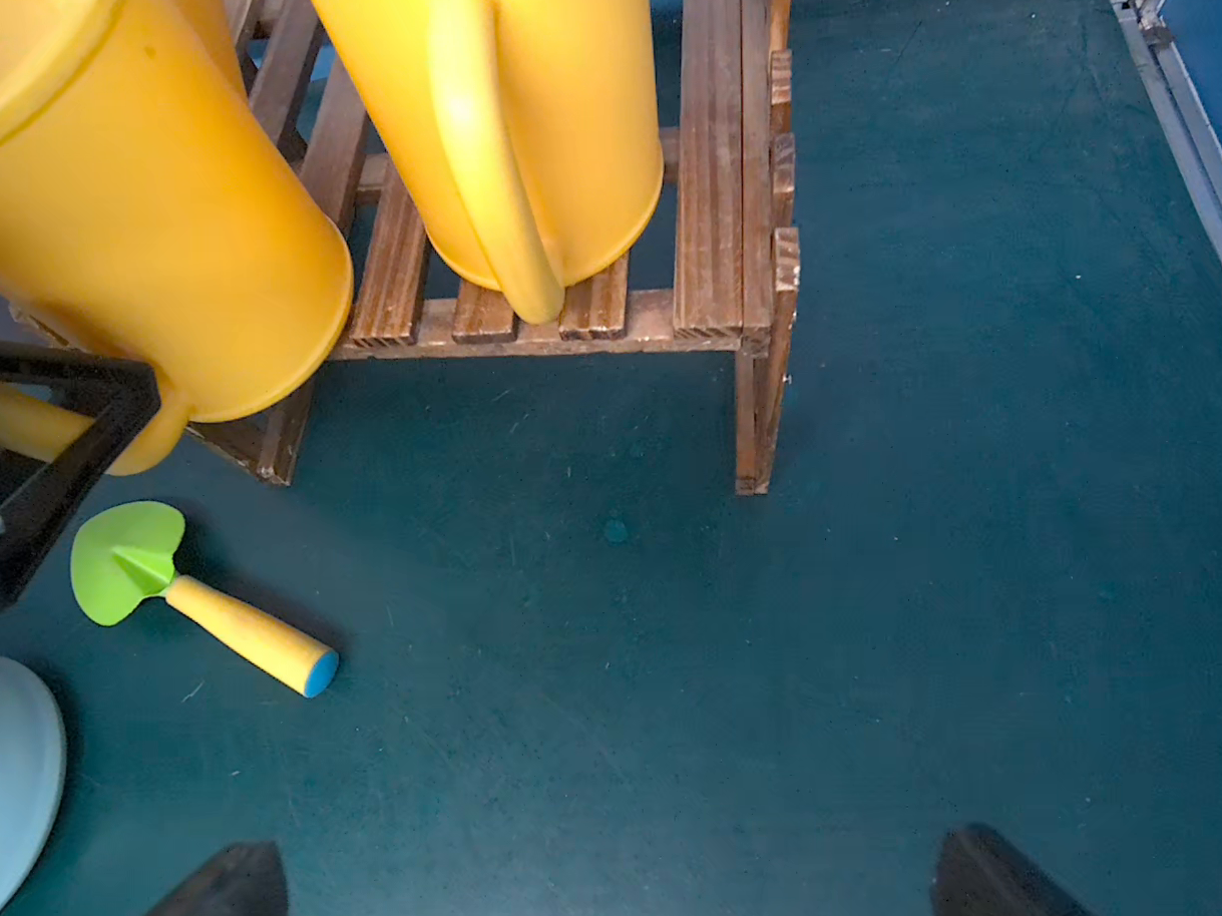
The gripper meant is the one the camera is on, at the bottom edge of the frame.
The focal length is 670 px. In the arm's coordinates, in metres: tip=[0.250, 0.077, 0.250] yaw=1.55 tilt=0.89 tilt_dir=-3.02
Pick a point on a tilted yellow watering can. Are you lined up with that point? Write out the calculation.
Tilted yellow watering can: pixel (81, 178)
Spot straight below the gripper: (670, 852)
Offset right in the picture ≈ -0.126 m
Offset up in the picture ≈ 0.145 m
Picture right, in the arm's axes = (cos(yaw), sin(yaw)) = (cos(1.55), sin(1.55)) = (0.021, 1.000)
Picture up, in the arm's axes = (-sin(yaw), cos(yaw)) = (-1.000, 0.021)
Move = offset right × picture right + offset up × picture up = -0.126 × (0.021, 1.000) + 0.145 × (-1.000, 0.021) = (-0.148, -0.123) m
Target = tip + move = (0.250, 0.077) + (-0.148, -0.123) = (0.102, -0.046) m
Length of the move = √((-0.148)² + (-0.123)²) = 0.192 m
Lined up (within 0.02 m)? 0.192 ≥ 0.02, so no
